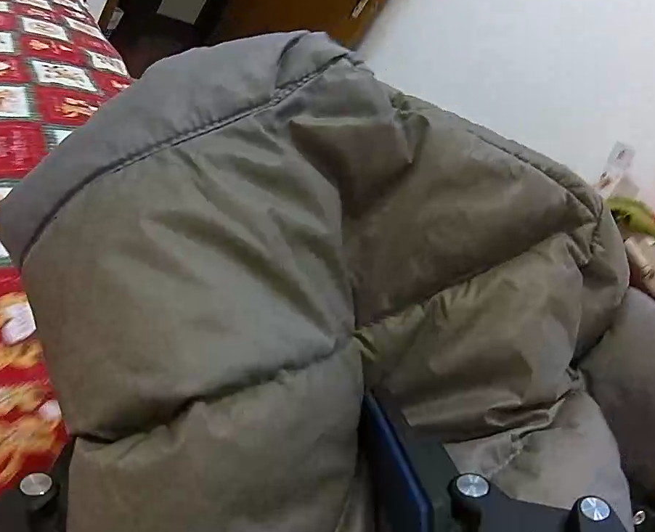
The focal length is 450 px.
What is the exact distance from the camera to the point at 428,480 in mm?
81

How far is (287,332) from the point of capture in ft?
0.300

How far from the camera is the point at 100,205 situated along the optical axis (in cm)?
8.6

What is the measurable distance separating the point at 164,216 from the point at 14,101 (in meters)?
0.377

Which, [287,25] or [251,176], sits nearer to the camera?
[251,176]

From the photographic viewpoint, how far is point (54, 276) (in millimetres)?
84

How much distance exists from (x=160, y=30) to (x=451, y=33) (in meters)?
2.396

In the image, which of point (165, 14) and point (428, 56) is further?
point (165, 14)

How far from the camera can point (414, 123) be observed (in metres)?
0.123

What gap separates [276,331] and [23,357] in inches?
6.24

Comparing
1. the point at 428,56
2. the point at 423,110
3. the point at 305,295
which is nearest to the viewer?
the point at 305,295

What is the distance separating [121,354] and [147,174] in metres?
0.040

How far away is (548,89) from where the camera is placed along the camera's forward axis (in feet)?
4.747

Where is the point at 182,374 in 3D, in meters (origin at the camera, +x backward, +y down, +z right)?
(-0.075, 0.019, -0.025)

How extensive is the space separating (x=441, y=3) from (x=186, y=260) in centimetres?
204.2

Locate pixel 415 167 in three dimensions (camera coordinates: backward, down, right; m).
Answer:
(-0.121, -0.027, 0.025)

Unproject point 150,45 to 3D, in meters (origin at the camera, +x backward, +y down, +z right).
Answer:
(-2.619, -1.531, -1.146)

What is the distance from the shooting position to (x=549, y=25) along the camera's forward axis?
1.396 m

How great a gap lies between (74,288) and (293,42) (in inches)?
3.71

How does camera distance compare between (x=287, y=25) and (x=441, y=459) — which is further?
(x=287, y=25)

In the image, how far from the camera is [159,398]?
7.3cm

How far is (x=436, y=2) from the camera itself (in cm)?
169.8

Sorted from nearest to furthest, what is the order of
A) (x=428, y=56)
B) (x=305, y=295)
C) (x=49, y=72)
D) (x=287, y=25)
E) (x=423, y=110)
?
1. (x=305, y=295)
2. (x=423, y=110)
3. (x=49, y=72)
4. (x=428, y=56)
5. (x=287, y=25)
